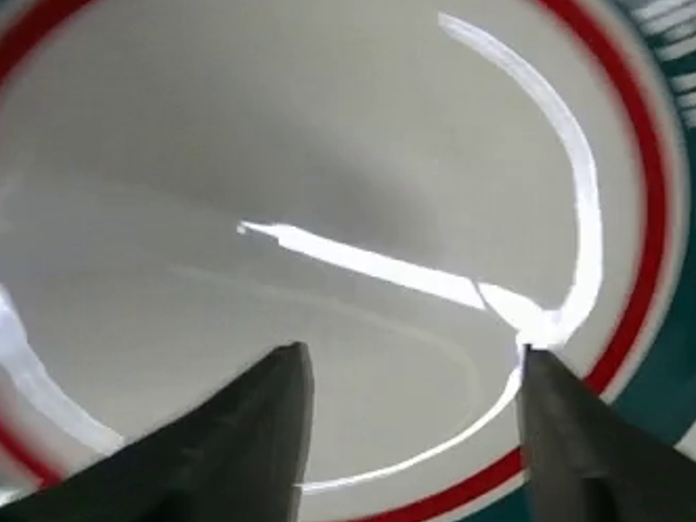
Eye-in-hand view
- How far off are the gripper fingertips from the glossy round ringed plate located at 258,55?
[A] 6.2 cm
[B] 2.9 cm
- A
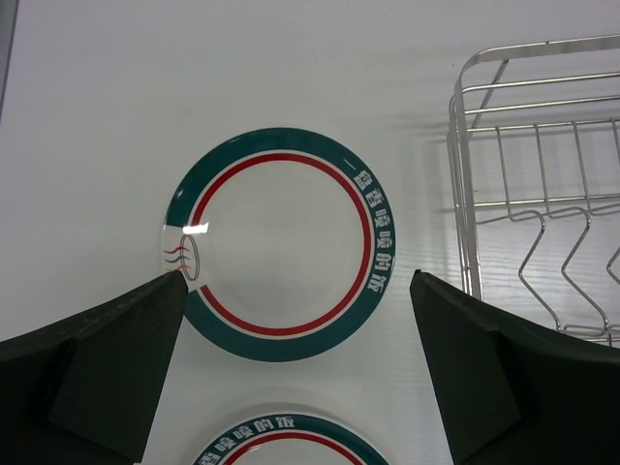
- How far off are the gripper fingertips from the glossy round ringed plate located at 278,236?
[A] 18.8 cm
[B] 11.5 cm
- A
